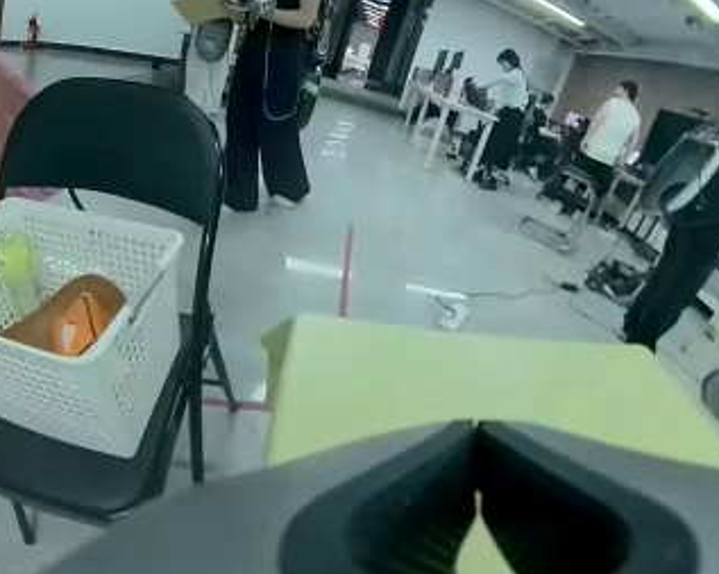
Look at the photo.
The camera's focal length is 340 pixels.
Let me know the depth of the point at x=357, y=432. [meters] approximately 0.51 meters
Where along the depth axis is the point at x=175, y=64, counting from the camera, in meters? approximately 3.41 meters
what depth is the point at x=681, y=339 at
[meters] approximately 1.63 meters
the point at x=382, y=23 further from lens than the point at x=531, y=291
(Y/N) Y
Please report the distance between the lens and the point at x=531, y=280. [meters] approximately 1.90 meters
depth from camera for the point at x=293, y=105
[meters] approximately 1.58 meters
